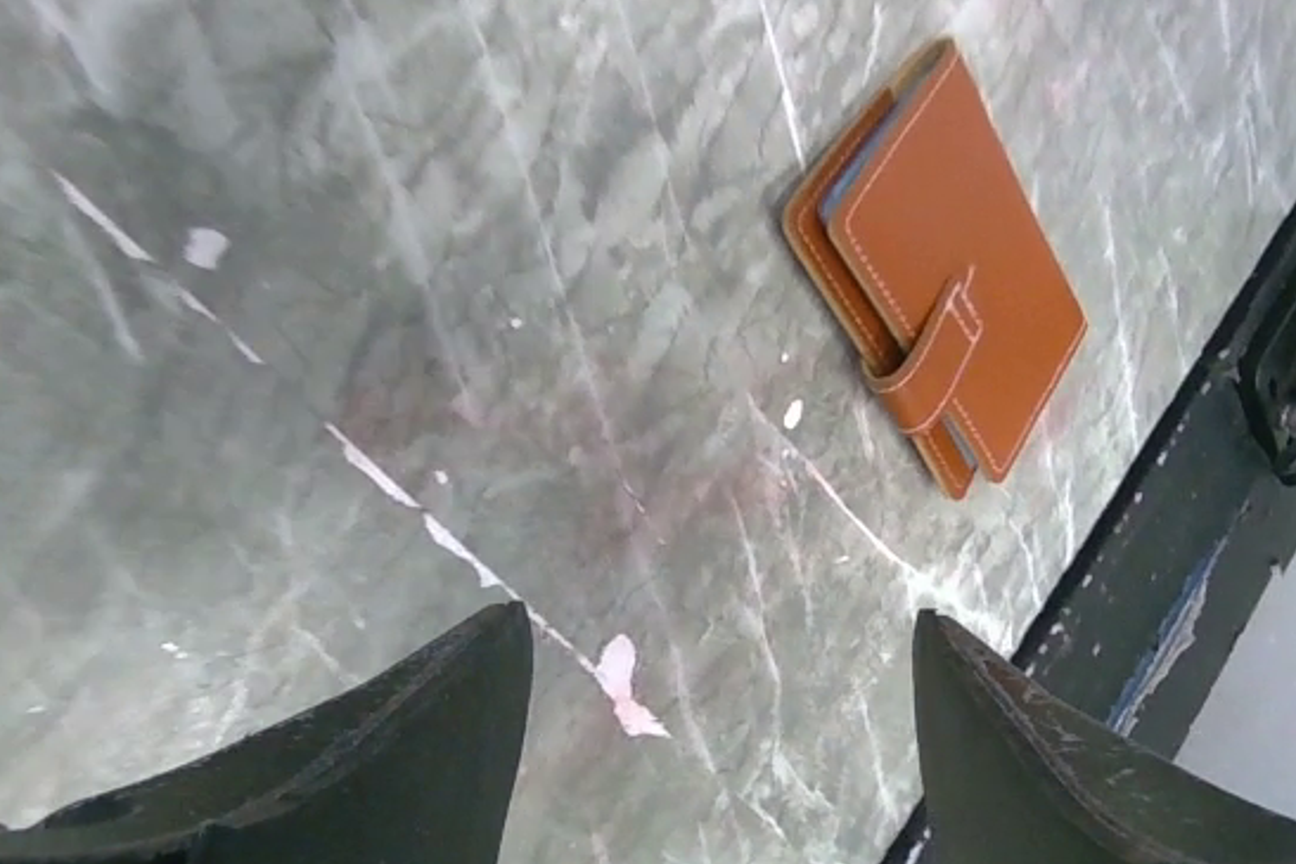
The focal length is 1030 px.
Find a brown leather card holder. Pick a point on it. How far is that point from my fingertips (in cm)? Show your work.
Where the fingertips would meet: pixel (720, 633), depth ≈ 14.9 cm
Brown leather card holder: pixel (915, 233), depth ≈ 26.8 cm
Ahead = object depth - fingertip depth = 26.8 - 14.9 = 11.9 cm
Right of the fingertips ≈ 4.6 cm
Down from the fingertips ≈ -9.1 cm
Distance = sqrt(ahead^2 + right^2 + down^2) = sqrt(11.9^2 + 4.6^2 + (-9.1)^2) = 15.7 cm
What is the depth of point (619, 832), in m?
0.26
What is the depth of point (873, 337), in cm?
26.9
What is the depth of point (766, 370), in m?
0.27
